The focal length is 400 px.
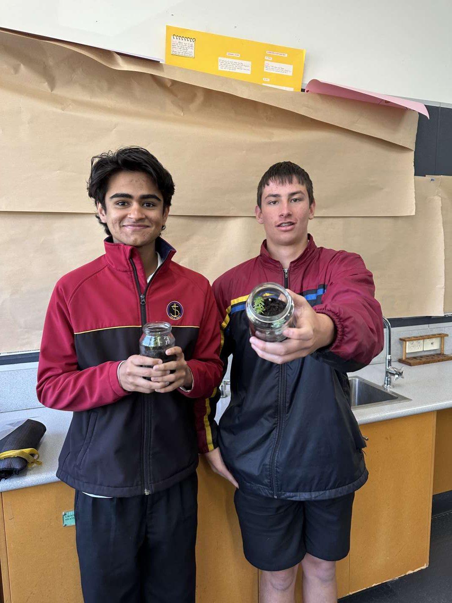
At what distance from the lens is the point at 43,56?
127cm

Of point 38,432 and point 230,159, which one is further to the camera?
point 230,159

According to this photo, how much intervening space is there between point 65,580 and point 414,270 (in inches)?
72.5

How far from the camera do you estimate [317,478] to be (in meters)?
0.98

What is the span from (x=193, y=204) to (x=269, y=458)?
37.8 inches

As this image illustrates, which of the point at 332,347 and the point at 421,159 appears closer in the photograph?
the point at 332,347

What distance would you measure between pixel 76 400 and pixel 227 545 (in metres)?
0.75

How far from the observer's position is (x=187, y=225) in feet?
5.10

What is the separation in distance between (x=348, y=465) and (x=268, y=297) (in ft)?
1.97

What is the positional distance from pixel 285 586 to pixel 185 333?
0.80 m

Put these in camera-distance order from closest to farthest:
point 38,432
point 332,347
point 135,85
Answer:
1. point 332,347
2. point 38,432
3. point 135,85

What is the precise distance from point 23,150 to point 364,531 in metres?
1.74

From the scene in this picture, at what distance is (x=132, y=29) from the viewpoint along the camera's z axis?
4.66 feet

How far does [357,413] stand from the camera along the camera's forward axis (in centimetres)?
134

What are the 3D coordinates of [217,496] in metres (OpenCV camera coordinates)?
(-0.02, 0.59, 1.21)

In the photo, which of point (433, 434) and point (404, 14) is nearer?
point (433, 434)

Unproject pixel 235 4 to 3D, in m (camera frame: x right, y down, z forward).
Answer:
(0.04, -1.13, 1.52)

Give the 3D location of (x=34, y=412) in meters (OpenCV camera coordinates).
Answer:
(-0.68, 0.40, 1.43)

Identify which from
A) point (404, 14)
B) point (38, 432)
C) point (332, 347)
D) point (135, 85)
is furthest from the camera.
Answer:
point (404, 14)

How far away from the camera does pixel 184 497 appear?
970 millimetres

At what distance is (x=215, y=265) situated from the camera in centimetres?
162

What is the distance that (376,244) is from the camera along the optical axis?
1850mm

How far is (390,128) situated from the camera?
1729mm
